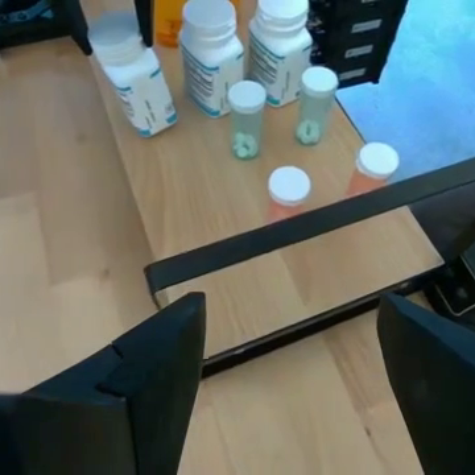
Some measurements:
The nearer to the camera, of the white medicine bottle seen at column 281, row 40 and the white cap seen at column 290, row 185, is the white cap.
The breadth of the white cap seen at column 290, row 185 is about 0.03 meters.
